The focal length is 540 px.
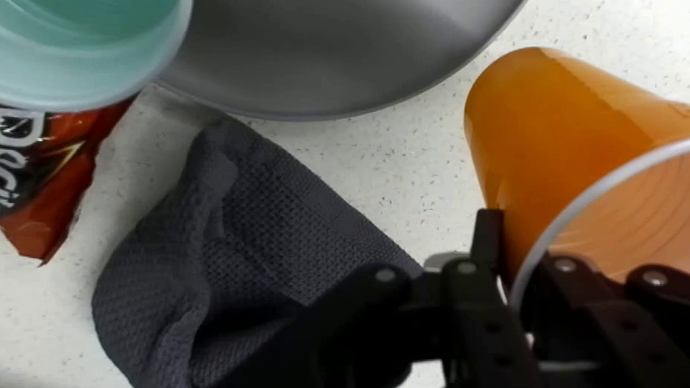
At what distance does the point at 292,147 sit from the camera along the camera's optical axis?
1.078ft

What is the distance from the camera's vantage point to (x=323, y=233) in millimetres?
351

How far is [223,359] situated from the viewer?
1.124 feet

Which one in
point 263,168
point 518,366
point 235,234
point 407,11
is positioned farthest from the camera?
point 235,234

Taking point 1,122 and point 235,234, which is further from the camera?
point 235,234

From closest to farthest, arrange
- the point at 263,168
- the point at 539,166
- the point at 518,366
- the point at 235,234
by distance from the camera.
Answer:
the point at 518,366 < the point at 539,166 < the point at 263,168 < the point at 235,234

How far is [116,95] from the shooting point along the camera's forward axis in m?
0.177

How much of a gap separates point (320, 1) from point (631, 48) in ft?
0.600

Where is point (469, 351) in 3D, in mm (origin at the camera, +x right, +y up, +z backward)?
(21, -26, -89)

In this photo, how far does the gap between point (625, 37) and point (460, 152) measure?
11.6cm

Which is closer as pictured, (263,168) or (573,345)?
(573,345)

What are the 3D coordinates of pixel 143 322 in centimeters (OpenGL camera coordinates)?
(-11.9, -7.7, -33.9)

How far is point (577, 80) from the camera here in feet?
0.551

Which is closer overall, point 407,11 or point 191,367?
point 407,11

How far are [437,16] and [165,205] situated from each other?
175mm

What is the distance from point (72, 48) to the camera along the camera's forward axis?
0.203m

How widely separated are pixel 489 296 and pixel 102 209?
292mm

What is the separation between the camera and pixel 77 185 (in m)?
0.280

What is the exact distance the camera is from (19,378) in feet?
1.367

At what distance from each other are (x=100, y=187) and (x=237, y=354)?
128mm

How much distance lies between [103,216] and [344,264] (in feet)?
0.493

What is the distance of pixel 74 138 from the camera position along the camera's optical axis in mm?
255

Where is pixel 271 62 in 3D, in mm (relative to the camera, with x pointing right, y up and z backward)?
(-38, 70, -294)
